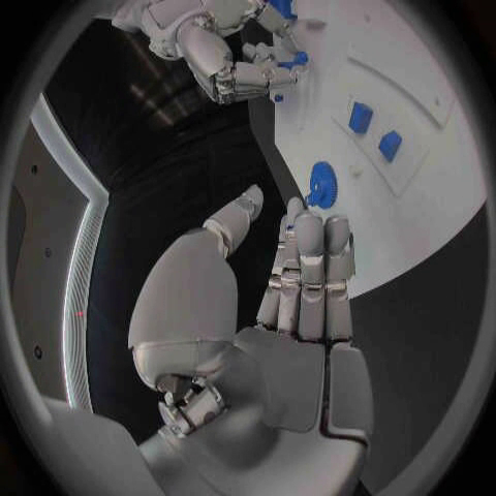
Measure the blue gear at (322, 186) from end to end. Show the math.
True size ≈ 6.0 cm
Edge pixels: (319, 207), (327, 162)
Size in pixels = √((327 − 319)² + (207 − 162)²) = 46 px
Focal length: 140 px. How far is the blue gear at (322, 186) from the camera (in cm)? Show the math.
Depth = focal length × true size ÷ size in pixels = 140 × 6.0 ÷ 46 = 18.3 cm
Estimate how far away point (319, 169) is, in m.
0.184
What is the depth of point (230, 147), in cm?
108.8
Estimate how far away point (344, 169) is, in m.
0.145
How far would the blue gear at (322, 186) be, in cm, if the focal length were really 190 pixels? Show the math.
Depth = focal length × true size ÷ size in pixels = 190 × 6.0 ÷ 46 = 24.8 cm
